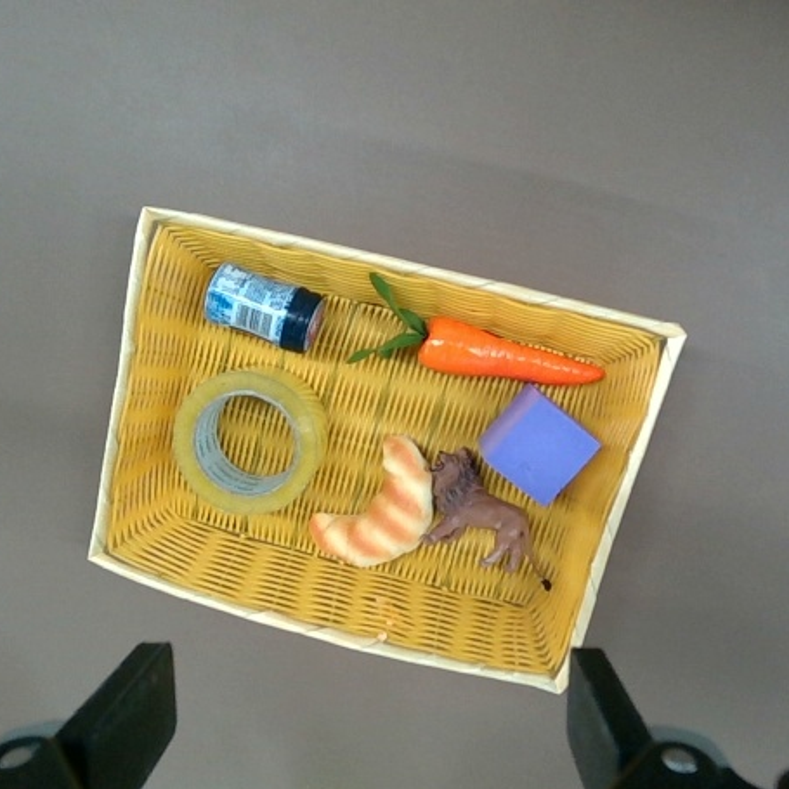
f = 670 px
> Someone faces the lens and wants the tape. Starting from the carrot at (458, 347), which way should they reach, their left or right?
right
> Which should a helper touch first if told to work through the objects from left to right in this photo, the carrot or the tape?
the tape
